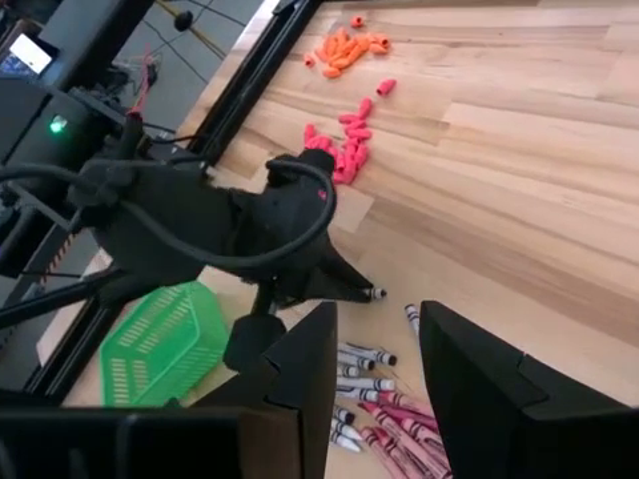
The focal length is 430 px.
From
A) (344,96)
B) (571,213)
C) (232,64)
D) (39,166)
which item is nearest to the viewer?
(39,166)

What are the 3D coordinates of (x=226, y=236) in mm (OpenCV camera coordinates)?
(-53, -2, 251)

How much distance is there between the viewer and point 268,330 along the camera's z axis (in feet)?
0.988

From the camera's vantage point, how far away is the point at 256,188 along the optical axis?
1.831 ft

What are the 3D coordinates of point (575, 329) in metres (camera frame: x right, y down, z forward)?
(0.168, 0.059, 0.271)

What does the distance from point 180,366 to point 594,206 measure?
38.6 centimetres

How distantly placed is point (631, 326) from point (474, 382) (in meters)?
0.248

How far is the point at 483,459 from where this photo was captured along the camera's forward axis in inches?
2.70

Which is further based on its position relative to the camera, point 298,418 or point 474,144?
point 474,144

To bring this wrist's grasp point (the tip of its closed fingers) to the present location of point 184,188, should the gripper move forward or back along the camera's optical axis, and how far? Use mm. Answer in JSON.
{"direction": "forward", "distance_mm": 123}

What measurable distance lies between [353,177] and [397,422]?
0.246 metres

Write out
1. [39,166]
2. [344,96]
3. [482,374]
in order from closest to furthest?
[482,374] → [39,166] → [344,96]

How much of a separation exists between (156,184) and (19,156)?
106 mm

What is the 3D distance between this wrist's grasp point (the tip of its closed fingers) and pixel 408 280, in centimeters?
26.3

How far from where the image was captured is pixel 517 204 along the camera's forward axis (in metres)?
0.333

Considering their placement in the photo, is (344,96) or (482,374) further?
(344,96)

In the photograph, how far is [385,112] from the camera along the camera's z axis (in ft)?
1.545

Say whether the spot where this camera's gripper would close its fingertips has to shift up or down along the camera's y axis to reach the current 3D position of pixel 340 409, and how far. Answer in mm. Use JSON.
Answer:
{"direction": "down", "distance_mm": 118}

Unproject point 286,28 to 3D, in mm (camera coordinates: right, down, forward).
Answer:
(-48, -318, 652)

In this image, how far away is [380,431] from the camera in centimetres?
31.8

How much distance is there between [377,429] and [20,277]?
2.960ft

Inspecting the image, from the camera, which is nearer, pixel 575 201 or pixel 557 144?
pixel 575 201

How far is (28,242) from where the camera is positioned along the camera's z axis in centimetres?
92.6

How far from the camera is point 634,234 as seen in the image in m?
0.273

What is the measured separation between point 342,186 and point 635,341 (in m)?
0.295

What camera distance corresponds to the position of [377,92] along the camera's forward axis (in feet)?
1.579

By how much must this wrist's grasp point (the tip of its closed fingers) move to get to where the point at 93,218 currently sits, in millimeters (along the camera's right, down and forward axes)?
(-132, -30, 118)
